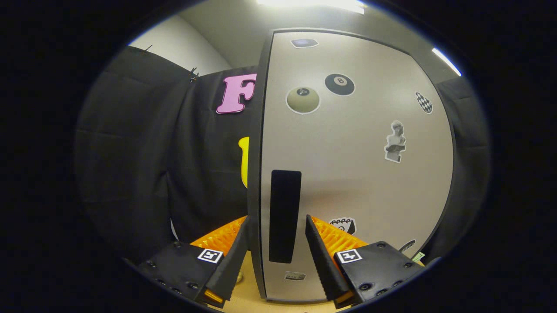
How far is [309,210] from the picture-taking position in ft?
0.495

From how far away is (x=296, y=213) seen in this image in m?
0.151

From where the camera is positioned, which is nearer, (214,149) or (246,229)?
(246,229)

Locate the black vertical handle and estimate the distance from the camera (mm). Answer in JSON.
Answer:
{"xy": [285, 204], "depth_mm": 153}

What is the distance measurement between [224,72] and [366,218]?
1158 millimetres

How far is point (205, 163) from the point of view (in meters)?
0.685

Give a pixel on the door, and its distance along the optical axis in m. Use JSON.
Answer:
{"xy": [356, 174], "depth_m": 0.146}

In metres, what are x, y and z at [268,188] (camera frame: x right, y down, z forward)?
(-0.013, 0.037, 0.157)

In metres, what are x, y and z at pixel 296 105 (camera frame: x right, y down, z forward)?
(0.022, -0.078, 0.163)

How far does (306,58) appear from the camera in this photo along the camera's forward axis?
0.551 ft

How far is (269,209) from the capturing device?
0.154 metres

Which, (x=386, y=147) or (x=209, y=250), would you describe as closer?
(x=209, y=250)

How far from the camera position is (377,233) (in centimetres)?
13.6

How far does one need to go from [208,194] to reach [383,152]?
2.564 ft

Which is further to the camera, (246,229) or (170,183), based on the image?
(170,183)

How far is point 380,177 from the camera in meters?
0.142

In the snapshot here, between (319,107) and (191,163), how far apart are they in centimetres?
77.0

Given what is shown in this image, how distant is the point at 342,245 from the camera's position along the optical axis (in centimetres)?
8.0

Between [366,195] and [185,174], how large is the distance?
33.44 inches
